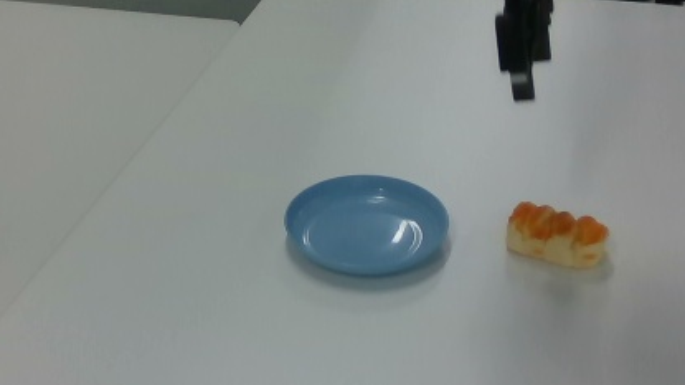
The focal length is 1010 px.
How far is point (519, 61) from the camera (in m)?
1.018
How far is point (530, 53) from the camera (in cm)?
102.9
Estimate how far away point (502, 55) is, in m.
1.018
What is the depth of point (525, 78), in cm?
104.0
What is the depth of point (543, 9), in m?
1.065
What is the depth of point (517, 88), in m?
1.050
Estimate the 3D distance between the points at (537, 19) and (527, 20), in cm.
1.3
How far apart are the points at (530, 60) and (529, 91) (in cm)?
3.5
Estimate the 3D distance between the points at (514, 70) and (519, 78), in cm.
2.8
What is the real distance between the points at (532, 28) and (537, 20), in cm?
1.0
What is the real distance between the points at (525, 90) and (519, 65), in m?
0.039
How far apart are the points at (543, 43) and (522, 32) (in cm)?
13.1
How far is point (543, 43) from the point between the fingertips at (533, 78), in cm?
4.8
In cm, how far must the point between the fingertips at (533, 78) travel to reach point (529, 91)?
5.7
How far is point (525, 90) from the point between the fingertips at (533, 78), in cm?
5.9
